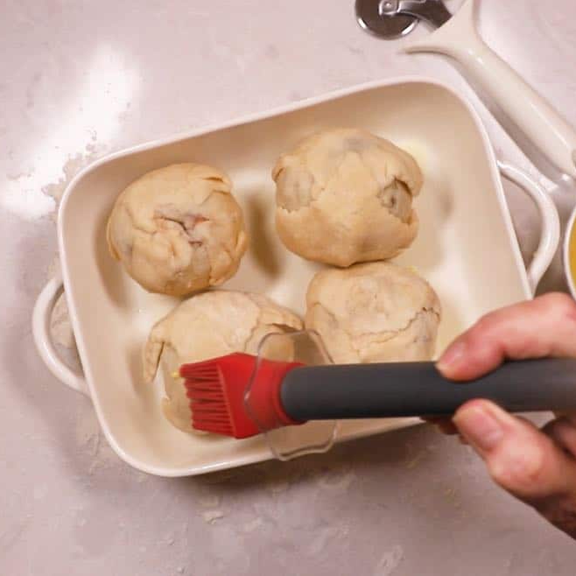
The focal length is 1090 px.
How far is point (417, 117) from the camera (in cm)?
67.8
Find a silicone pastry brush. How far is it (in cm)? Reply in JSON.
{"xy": [427, 391], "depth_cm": 48.6}
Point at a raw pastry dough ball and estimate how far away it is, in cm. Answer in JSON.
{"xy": [208, 340], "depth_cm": 63.5}
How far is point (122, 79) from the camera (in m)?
0.723
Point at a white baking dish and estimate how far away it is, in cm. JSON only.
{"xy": [248, 154], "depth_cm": 68.1}
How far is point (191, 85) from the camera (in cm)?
72.3
